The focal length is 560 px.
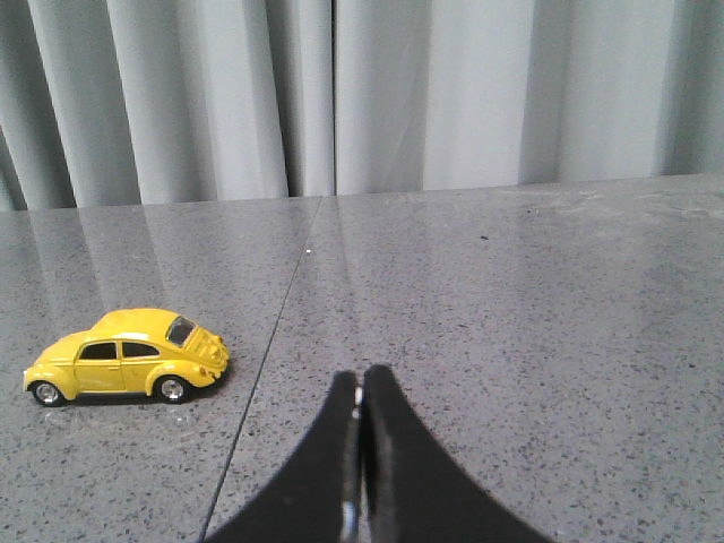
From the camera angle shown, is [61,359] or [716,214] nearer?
[61,359]

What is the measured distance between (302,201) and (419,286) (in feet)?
0.976

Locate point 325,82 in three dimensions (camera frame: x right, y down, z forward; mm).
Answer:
(-39, -207, 655)

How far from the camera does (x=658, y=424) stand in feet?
0.850

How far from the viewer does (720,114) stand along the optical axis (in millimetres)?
669

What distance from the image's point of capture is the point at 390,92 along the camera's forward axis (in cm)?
67.3

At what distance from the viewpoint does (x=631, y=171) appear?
695 mm

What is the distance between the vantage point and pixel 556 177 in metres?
0.720

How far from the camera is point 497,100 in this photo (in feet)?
2.186

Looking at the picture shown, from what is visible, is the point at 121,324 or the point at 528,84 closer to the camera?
the point at 121,324

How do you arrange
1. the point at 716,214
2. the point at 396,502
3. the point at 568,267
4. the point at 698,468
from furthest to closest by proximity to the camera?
1. the point at 716,214
2. the point at 568,267
3. the point at 698,468
4. the point at 396,502

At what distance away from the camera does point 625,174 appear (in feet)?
2.291

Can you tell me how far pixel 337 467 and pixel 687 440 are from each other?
23.2 centimetres

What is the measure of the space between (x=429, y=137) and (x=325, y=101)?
0.139 metres

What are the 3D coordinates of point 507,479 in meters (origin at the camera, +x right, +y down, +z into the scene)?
(0.062, 0.092, 0.233)

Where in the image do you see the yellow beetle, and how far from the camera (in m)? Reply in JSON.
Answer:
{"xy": [128, 356], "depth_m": 0.295}

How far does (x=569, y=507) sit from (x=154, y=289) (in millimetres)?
346

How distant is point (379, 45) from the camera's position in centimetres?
64.6
